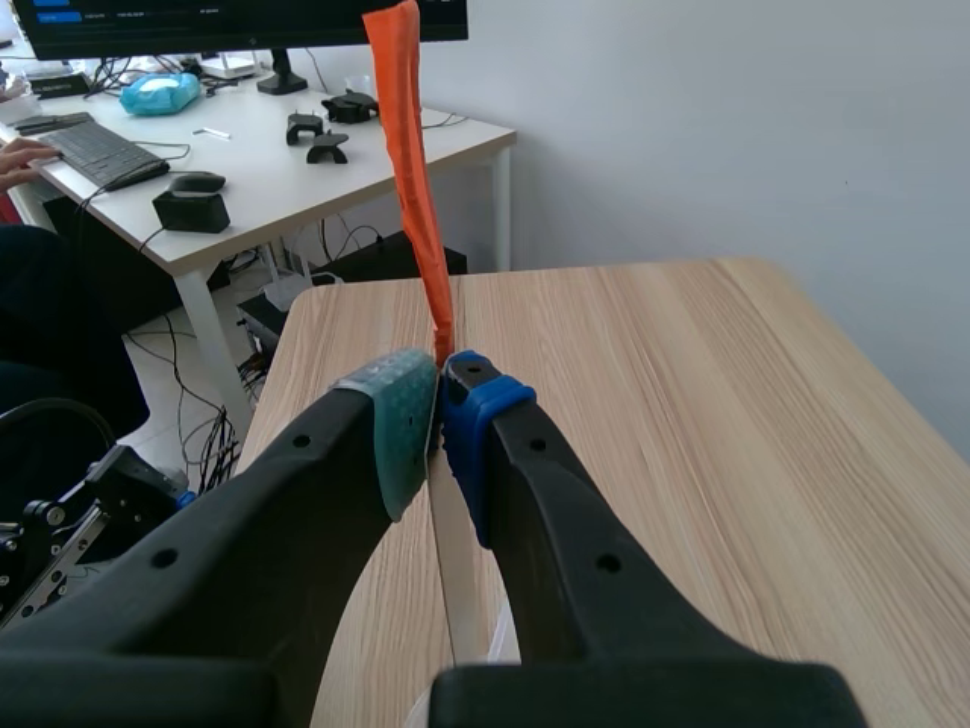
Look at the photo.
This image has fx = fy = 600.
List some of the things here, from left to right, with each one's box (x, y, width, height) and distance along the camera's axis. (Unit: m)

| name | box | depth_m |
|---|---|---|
| small black box | [29, 73, 62, 27] | 1.533 |
| black keyboard | [42, 121, 128, 70] | 1.056 |
| blue tissue pack | [120, 73, 80, 42] | 1.331 |
| small black box | [153, 191, 77, 43] | 0.833 |
| black computer mouse | [168, 171, 58, 22] | 0.904 |
| small black stand | [258, 49, 50, 47] | 1.457 |
| small black stand | [286, 112, 38, 34] | 1.128 |
| small black stand | [306, 132, 43, 33] | 1.044 |

